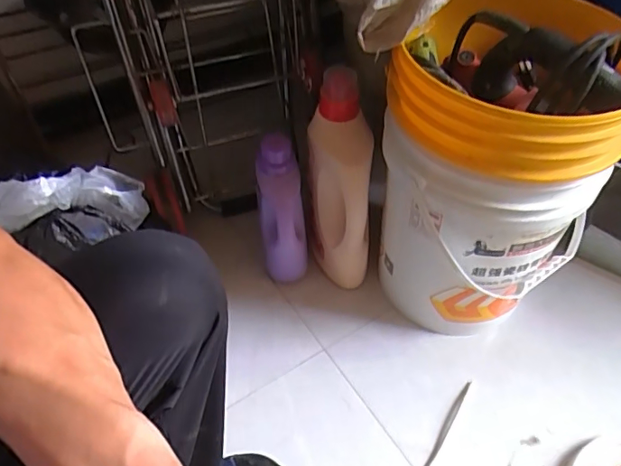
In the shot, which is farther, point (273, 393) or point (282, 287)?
point (282, 287)

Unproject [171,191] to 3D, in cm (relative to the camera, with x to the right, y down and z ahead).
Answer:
(-25.3, -7.5, 93.7)

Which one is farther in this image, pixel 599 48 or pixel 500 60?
pixel 500 60

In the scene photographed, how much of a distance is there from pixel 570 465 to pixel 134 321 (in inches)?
25.68

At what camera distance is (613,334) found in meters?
0.875

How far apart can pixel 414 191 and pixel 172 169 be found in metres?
0.456

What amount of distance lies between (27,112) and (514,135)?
860mm

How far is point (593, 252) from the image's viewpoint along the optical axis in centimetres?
91.6

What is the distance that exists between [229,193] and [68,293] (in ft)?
2.323

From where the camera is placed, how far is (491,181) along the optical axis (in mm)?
573

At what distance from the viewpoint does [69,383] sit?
0.935ft

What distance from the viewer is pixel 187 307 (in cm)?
37.3

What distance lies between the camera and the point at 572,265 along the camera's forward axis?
0.949m

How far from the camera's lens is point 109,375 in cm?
30.3

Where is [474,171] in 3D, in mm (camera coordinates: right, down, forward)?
(186, -70, 572)

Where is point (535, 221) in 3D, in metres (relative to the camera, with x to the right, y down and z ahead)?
(0.277, -0.014, 0.613)

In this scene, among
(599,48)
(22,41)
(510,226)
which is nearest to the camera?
(599,48)

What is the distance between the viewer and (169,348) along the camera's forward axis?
1.206 feet

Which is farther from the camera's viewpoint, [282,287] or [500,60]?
[282,287]

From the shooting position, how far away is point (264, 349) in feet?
2.744

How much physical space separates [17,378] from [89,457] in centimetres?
6.2

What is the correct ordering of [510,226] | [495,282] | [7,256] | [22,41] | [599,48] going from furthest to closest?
1. [22,41]
2. [495,282]
3. [510,226]
4. [599,48]
5. [7,256]

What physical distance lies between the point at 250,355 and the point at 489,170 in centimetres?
48.4
